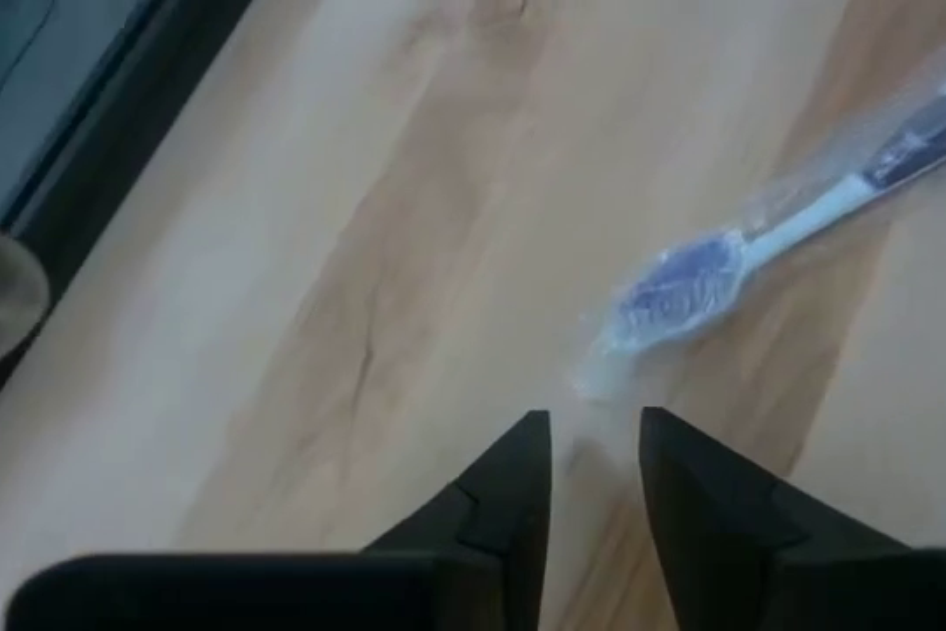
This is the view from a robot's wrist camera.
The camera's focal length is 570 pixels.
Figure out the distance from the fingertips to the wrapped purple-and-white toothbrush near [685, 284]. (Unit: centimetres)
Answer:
3.8 centimetres.
